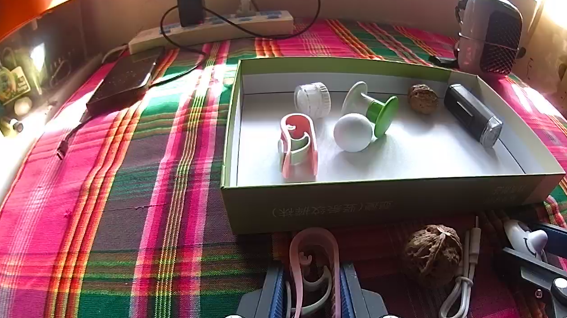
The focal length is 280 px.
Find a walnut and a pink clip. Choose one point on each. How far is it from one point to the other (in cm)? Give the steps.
Walnut: pixel (431, 257), depth ≈ 10.8 cm
Pink clip: pixel (296, 125), depth ≈ 18.0 cm
Difference in the image plane ≈ 9.5 cm
Depth difference = 18.0 - 10.8 = 7.2 cm
Straight-line distance = √(difference in the image plane² + depth difference²) = √(9.5² + 7.2²) = 11.9 cm
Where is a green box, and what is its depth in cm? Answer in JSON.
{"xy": [411, 166], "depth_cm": 18.2}
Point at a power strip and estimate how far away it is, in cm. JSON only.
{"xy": [268, 22], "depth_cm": 34.0}
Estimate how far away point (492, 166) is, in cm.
19.2
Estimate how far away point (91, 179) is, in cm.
15.9
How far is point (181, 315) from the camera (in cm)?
11.1
